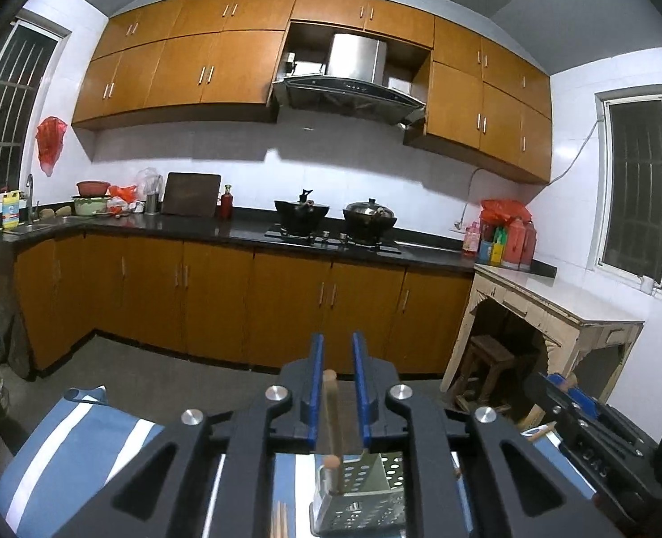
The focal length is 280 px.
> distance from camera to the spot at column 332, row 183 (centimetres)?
178.1
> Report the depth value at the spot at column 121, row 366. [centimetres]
116.0
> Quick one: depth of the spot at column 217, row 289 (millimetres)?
1315
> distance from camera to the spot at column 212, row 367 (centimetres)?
142.5
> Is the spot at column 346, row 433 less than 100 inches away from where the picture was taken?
Yes
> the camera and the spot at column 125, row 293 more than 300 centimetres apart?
No
